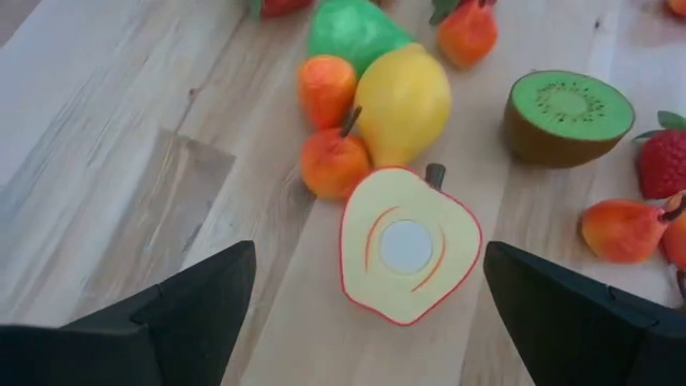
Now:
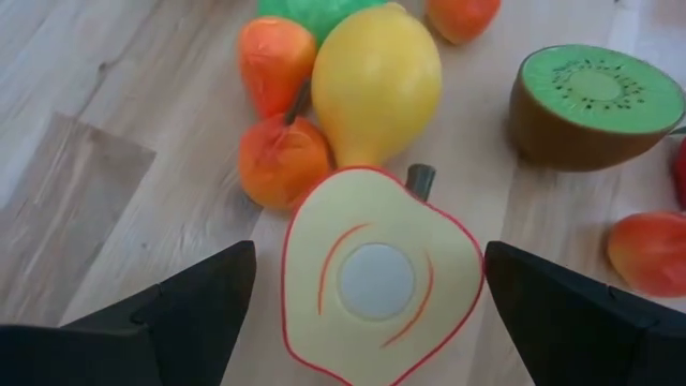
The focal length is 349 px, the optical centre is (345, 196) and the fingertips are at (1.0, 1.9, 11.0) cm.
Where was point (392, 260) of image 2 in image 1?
[416, 232]
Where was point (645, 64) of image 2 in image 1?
[607, 86]
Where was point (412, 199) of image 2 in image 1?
[430, 189]
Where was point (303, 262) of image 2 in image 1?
[354, 233]
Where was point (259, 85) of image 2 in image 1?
[315, 106]
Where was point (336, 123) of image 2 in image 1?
[372, 134]
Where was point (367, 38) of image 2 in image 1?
[395, 73]
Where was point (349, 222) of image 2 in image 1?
[386, 205]
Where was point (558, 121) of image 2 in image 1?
[539, 131]
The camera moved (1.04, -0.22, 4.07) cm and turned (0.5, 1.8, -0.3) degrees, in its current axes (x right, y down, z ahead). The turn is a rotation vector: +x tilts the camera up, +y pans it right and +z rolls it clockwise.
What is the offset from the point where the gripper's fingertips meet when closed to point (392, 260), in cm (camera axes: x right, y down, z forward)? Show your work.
Same point in image 1: (416, 232)
Lens distortion: small
With the camera's turn undone = (416, 232) rotated by (-0.5, -1.8, 0.3) degrees = (405, 235)
Shift in y = 235 − 260 = -25 px
Pixels from centre = 235 − 196 = 39 px
Depth = (focal length × move down − pixels from centre × move ahead) / shift = (349 × (-0.22) − 39 × 4.07) / (-25) = (-76.78 − 158.73) / (-25) = -235.51 / (-25) = 9.4 cm
Right of the camera = (x − centre x) × depth / focal length = (392 − 345) × 9.4 / 349 = 1.3 cm
Down from the camera = (y − centre y) × depth / focal length = (260 − 196) × 9.4 / 349 = 1.7 cm
Offset = (right, down, depth) − fingertips = (1.3, 1.7, 9.4) − (1.0, 1.9, 11.0) = (0.3, -0.2, -1.6) cm
Between the fingers? yes
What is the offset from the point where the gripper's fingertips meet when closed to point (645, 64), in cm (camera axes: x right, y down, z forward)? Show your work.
Same point in image 1: (607, 86)
Lens distortion: small
With the camera's turn undone = (607, 86) rotated by (-0.5, -1.8, 0.3) degrees = (590, 93)
Shift in x = 590 − 645 = -55 px
Pixels from centre = 590 − 345 = 245 px
Depth = (focal length × move right − pixels from centre × move ahead) / shift = (349 × 1.04 − 245 × 4.07) / (-55) = (362.96 − 997.15) / (-55) = -634.19 / (-55) = 11.5 cm
Right of the camera ≈ 10.1 cm
Down from the camera ≈ -4.4 cm
Offset = (right, down, depth) − fingertips = (10.1, -4.4, 11.5) − (1.0, 1.9, 11.0) = (9.1, -6.3, 0.5) cm
Between the fingers? no
